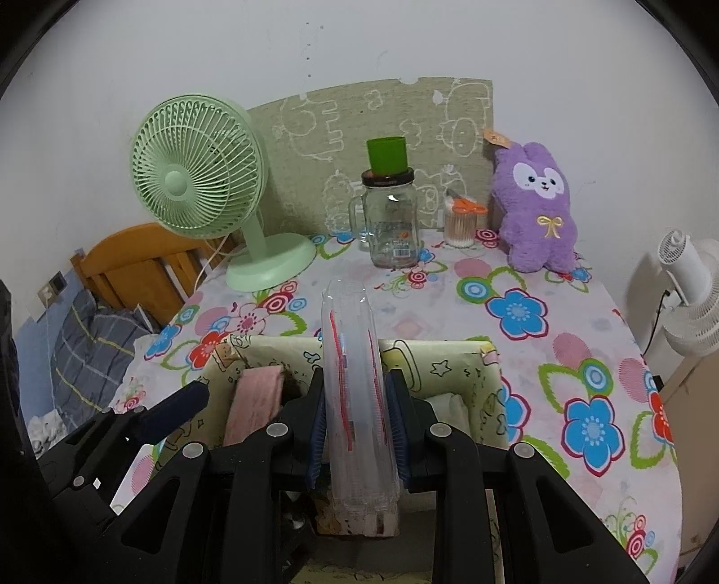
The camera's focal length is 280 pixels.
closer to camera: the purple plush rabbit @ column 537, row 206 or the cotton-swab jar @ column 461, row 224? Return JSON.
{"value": "purple plush rabbit"}
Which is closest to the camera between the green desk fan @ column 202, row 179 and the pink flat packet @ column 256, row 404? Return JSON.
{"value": "pink flat packet"}
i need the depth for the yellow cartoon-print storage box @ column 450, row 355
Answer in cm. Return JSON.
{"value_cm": 16.2}
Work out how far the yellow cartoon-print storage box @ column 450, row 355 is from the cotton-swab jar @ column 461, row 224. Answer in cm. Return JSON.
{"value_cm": 30.7}
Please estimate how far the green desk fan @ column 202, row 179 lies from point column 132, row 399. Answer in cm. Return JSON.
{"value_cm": 30.9}
